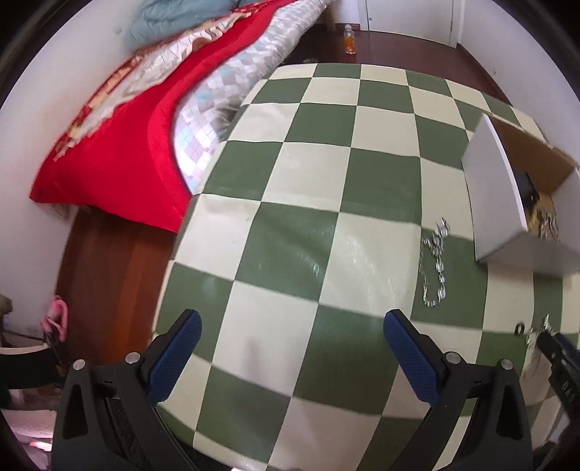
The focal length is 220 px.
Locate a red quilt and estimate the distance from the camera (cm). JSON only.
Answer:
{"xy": [120, 144], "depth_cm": 29.4}

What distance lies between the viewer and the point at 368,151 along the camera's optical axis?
20.8 centimetres

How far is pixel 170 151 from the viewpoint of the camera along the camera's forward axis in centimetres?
28.5

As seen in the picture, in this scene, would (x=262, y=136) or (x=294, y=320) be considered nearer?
(x=294, y=320)

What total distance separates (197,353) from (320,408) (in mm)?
120

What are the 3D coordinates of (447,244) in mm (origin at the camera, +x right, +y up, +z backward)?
(137, 1, -161)

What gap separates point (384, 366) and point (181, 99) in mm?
435

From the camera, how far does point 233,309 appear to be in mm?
183

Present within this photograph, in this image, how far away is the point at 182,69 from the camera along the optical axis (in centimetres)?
30.3

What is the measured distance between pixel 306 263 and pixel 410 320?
0.324 ft

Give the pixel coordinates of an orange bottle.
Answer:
[349,39]

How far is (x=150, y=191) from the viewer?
1.210 feet

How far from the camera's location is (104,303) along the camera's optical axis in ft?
2.529

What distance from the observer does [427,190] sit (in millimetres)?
181

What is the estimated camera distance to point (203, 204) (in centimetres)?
22.8

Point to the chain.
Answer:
(433, 266)

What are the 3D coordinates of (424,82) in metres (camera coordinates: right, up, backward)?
(0.214, 0.264, -0.237)

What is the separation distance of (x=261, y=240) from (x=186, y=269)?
0.278ft

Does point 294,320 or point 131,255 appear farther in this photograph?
point 131,255

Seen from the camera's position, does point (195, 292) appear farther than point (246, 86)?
No
